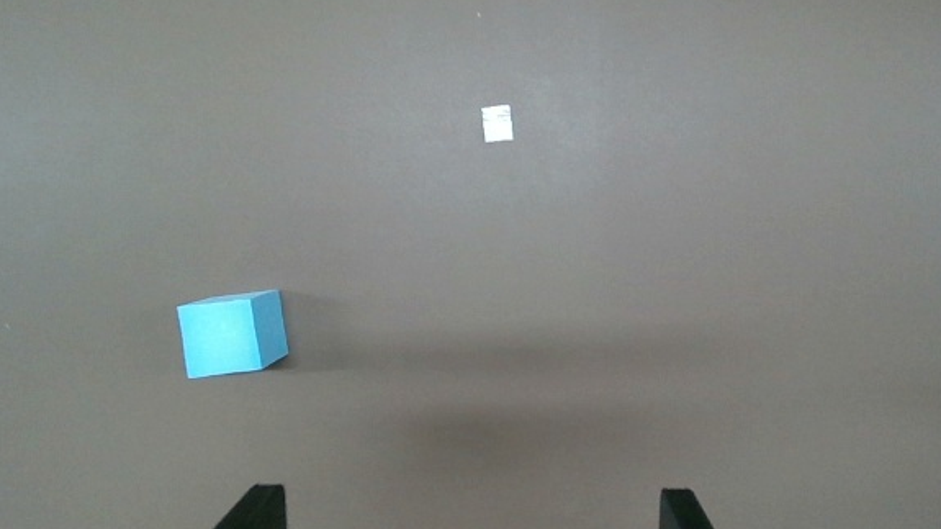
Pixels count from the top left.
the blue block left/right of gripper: left
